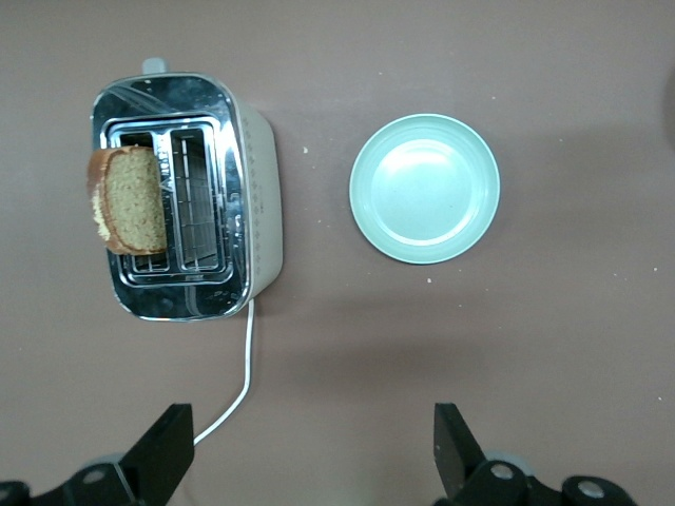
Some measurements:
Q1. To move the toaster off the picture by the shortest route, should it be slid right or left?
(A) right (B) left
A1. B

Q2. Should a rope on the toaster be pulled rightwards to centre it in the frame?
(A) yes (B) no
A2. A

